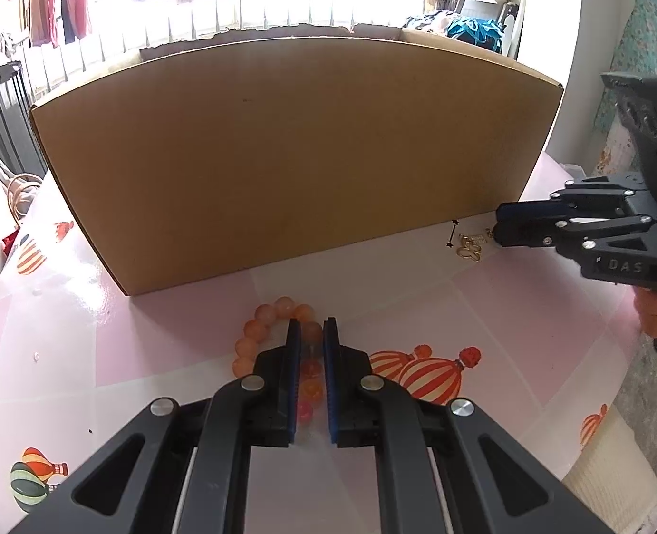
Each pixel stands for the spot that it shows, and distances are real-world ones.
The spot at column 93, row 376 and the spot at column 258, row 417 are 108 mm apart.
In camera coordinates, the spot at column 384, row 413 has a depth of 67 mm.
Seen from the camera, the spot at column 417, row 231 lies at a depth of 185 mm.
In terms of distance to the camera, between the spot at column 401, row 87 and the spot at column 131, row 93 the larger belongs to the spot at column 401, row 87.
